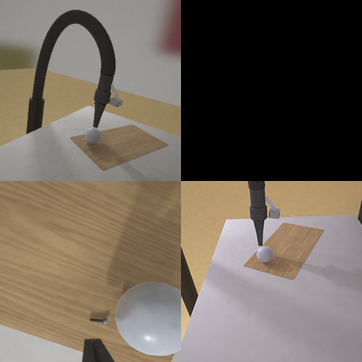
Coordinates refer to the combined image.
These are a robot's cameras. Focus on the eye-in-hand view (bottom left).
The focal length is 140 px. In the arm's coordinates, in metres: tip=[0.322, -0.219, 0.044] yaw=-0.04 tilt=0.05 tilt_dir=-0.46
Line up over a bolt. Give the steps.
Bolt: at (99, 320)
Spot straight below the gripper: (88, 330)
Error right in the image ≈ 0.013 m
Error up in the image ≈ 0.013 m
Image right, in the arm's axes = (cos(yaw), sin(yaw)) = (cos(-0.04), sin(-0.04)) = (0.999, -0.040)
Image up, in the arm's axes = (-sin(yaw), cos(yaw)) = (0.040, 0.999)
Move = error right × image right + error up × image up = 0.013 × (0.999, -0.040) + 0.013 × (0.040, 0.999) = (0.014, 0.012) m
New position = tip + move = (0.322, -0.219) + (0.014, 0.012) = (0.336, -0.207) m
Distance to move = √(0.014² + 0.012²) = 0.018 m
Lined up already (within 0.02 m)? 0.018 < 0.02, so yes
